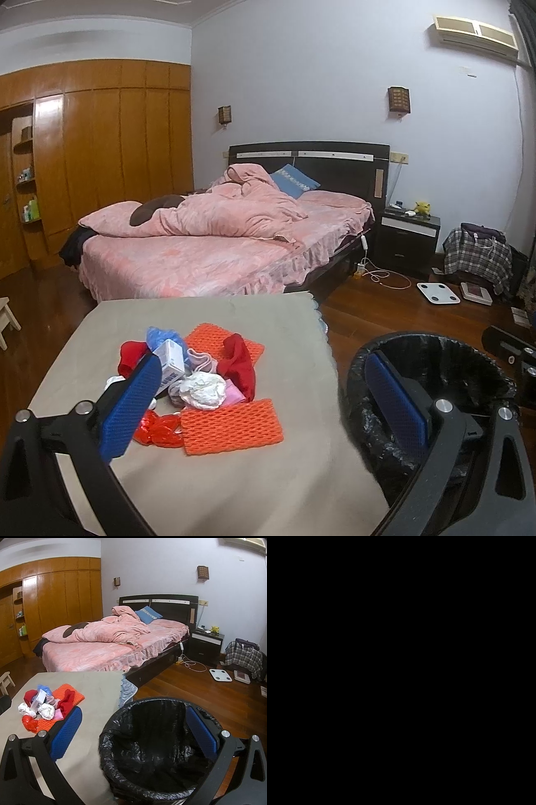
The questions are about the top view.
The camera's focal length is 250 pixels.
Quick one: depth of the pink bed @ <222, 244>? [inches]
about 45.0 in

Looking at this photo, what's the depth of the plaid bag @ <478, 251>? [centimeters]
about 145.3 cm

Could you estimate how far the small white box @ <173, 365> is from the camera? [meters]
about 0.309 m

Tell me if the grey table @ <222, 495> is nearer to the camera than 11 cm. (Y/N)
N

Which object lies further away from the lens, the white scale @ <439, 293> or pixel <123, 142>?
pixel <123, 142>

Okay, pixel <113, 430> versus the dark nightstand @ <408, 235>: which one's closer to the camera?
pixel <113, 430>

